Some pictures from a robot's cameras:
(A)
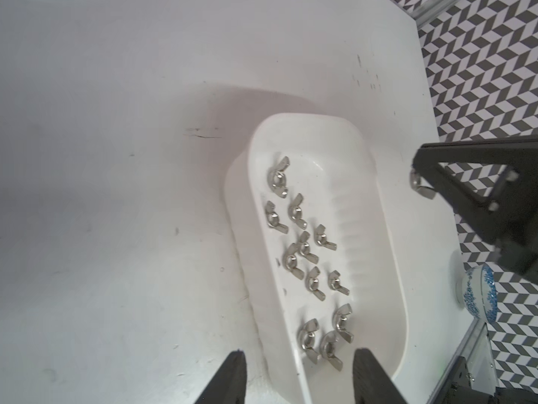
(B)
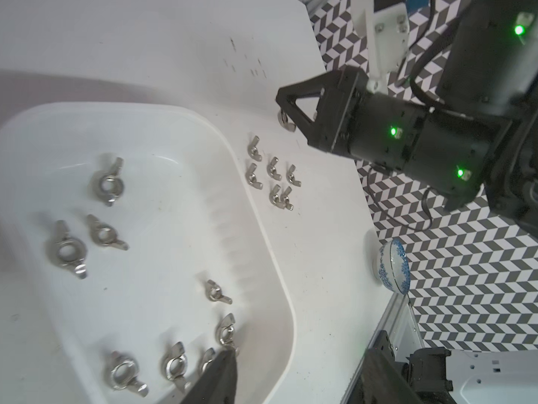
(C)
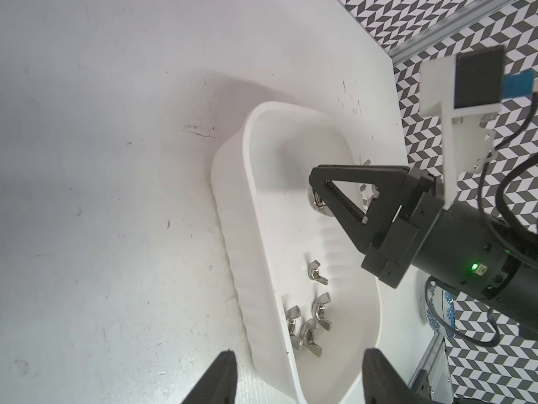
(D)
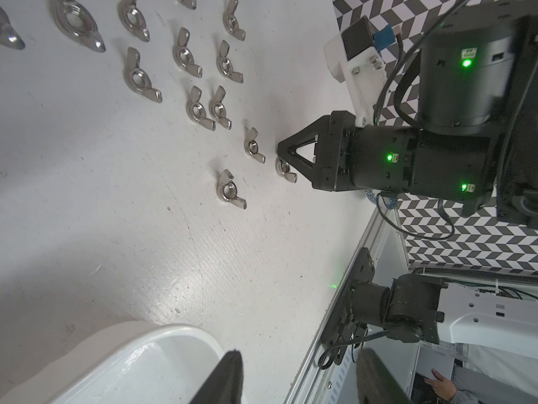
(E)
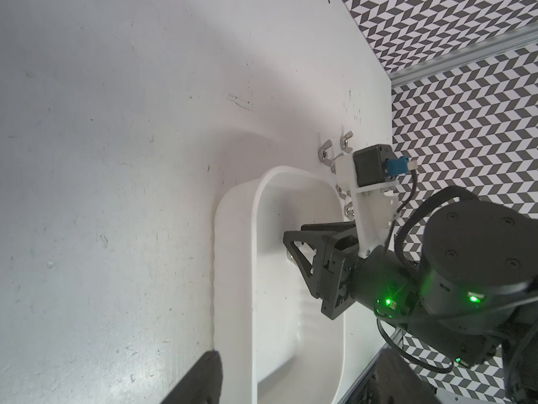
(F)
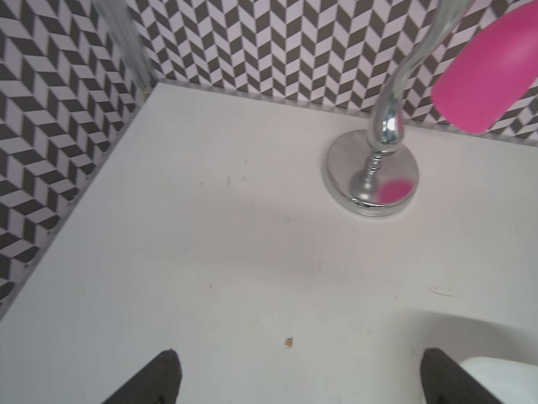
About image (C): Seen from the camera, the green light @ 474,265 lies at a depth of 15.9 cm.
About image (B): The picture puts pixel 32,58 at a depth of 19.9 cm.
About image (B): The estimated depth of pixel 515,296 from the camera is 50.3 cm.
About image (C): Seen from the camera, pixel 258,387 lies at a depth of 22.5 cm.
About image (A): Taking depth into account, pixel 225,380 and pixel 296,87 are 28.4 cm apart.
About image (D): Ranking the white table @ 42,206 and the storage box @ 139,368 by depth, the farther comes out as the storage box.
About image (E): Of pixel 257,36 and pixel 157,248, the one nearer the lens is pixel 157,248.
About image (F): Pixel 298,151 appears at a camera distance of 44.0 cm.
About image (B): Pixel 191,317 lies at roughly 23.5 cm from the camera.
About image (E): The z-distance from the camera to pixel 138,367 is 19.4 cm.
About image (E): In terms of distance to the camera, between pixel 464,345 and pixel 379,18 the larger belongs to pixel 379,18.
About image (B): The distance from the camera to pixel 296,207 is 39.4 cm.
